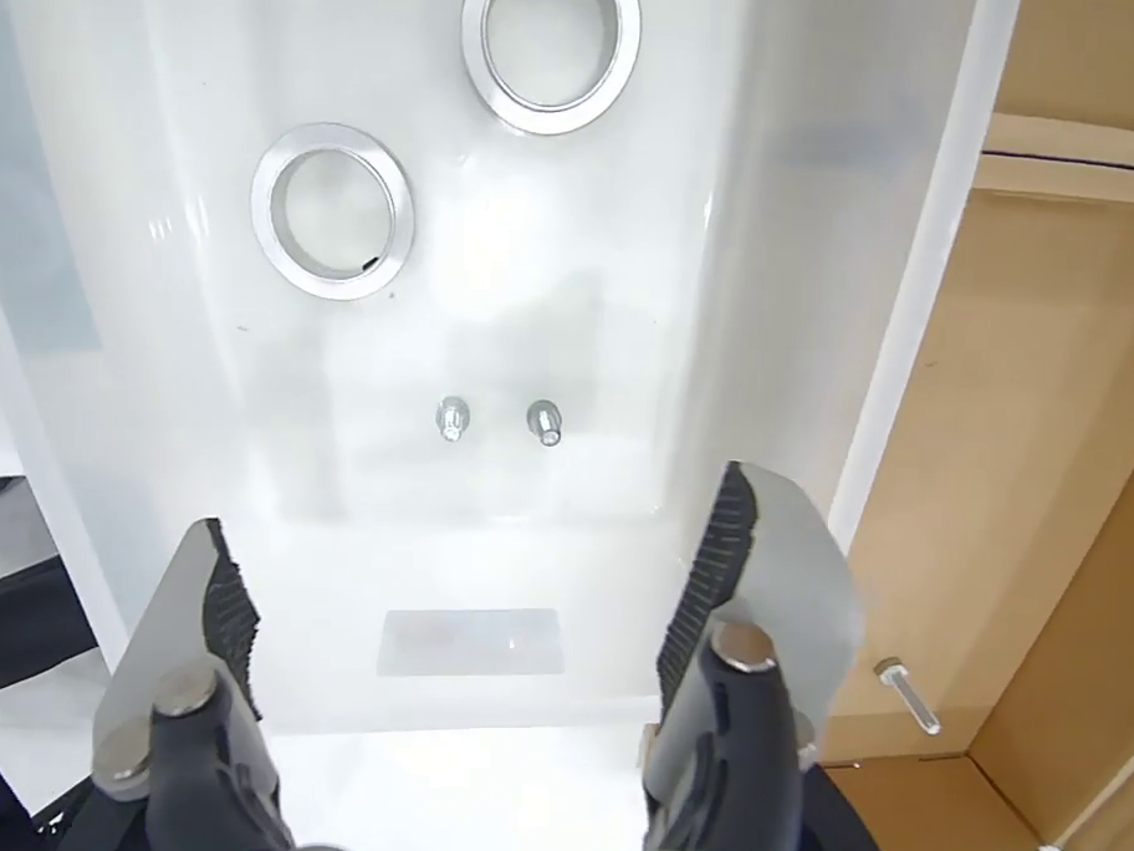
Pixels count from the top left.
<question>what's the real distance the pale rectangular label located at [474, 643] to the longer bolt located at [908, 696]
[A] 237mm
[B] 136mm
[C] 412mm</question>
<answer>[A]</answer>
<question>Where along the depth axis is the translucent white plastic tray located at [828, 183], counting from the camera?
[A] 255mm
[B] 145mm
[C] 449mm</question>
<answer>[B]</answer>
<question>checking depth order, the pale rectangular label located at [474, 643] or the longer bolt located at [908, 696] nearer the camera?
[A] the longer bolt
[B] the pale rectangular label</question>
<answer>[B]</answer>
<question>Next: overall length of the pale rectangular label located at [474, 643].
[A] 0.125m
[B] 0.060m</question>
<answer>[B]</answer>
